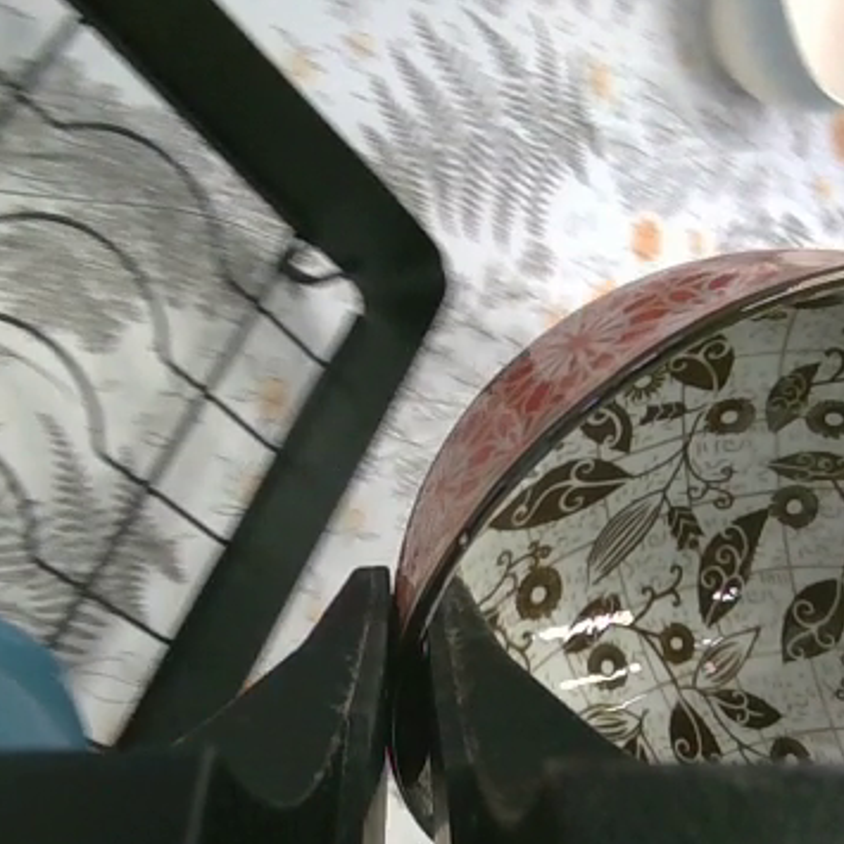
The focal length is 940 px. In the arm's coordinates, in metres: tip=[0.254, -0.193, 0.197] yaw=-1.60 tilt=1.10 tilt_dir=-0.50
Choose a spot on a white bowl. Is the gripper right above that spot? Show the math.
White bowl: at (780, 43)
Where the gripper would land: (23, 555)
Offset right in the image ≈ 0.324 m
Offset up in the image ≈ 0.243 m
Image right, in the arm's axes = (cos(yaw), sin(yaw)) = (cos(-1.60), sin(-1.60)) = (-0.029, -1.000)
Image up, in the arm's axes = (-sin(yaw), cos(yaw)) = (1.000, -0.029)
Move = offset right × image right + offset up × image up = 0.324 × (-0.029, -1.000) + 0.243 × (1.000, -0.029) = (0.234, -0.331) m
Target = tip + move = (0.254, -0.193) + (0.234, -0.331) = (0.488, -0.524) m
Length of the move = √(0.234² + (-0.331)²) = 0.405 m
Lined up (within 0.02 m)? 0.405 ≥ 0.02, so no
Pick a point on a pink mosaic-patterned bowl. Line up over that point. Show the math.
Pink mosaic-patterned bowl: at (776, 507)
Where the gripper would land: (23, 555)
Offset right in the image ≈ 0.071 m
Offset up in the image ≈ 0.014 m
Image right, in the arm's axes = (cos(yaw), sin(yaw)) = (cos(-1.60), sin(-1.60)) = (-0.029, -1.000)
Image up, in the arm's axes = (-sin(yaw), cos(yaw)) = (1.000, -0.029)
Move = offset right × image right + offset up × image up = 0.071 × (-0.029, -1.000) + 0.014 × (1.000, -0.029) = (0.012, -0.071) m
Target = tip + move = (0.254, -0.193) + (0.012, -0.071) = (0.266, -0.264) m
Length of the move = √(0.012² + (-0.071)²) = 0.072 m
Lined up before moving (within 0.02 m)? 0.072 ≥ 0.02, so no
